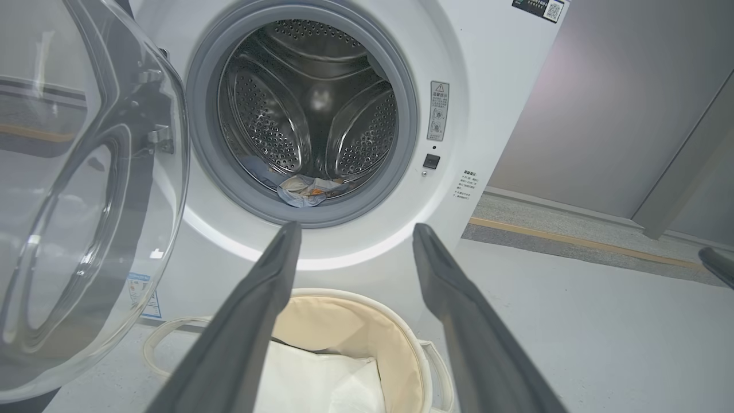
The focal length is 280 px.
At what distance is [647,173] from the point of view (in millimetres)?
1471

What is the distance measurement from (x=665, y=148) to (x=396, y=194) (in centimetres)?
180.7

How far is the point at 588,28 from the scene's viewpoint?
1.108m

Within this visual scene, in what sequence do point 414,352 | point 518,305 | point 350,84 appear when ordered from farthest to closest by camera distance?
point 518,305, point 350,84, point 414,352

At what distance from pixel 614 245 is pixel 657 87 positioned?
0.768 meters

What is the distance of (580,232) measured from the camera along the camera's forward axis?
1.373 meters

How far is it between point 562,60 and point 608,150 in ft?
1.880

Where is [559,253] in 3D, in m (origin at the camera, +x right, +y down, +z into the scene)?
(0.921, 0.262, 1.316)

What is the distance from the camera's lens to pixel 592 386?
709 millimetres

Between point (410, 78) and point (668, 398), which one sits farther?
point (668, 398)

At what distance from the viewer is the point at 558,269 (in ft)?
3.922

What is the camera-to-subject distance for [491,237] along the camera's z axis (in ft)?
4.196

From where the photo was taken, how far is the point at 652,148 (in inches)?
55.23

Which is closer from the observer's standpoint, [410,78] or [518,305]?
[410,78]

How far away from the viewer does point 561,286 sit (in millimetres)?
1090

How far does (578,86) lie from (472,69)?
1236 millimetres

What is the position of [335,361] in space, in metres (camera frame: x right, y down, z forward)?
(-0.057, 0.315, 0.541)

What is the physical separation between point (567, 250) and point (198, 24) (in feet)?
5.195

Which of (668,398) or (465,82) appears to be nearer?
(465,82)

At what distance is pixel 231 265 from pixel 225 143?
213 mm

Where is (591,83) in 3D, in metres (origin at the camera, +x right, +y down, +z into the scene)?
(1.016, -0.519, 1.225)

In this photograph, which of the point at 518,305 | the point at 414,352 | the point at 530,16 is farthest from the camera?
the point at 518,305

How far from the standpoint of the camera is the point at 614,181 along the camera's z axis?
4.887ft
